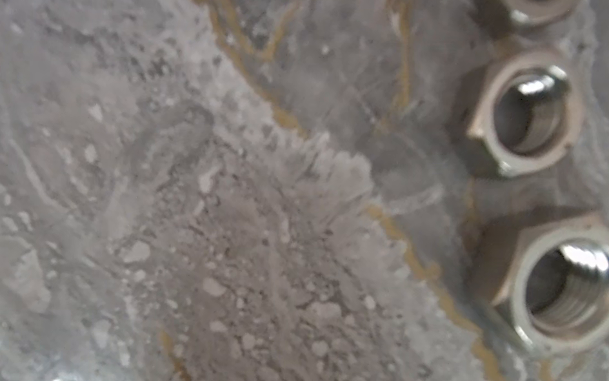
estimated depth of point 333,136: 8.2 cm
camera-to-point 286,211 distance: 8.2 cm
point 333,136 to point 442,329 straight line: 4.2 cm
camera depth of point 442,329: 8.8 cm
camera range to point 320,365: 8.4 cm
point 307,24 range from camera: 8.1 cm
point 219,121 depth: 7.9 cm
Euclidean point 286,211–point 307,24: 3.0 cm
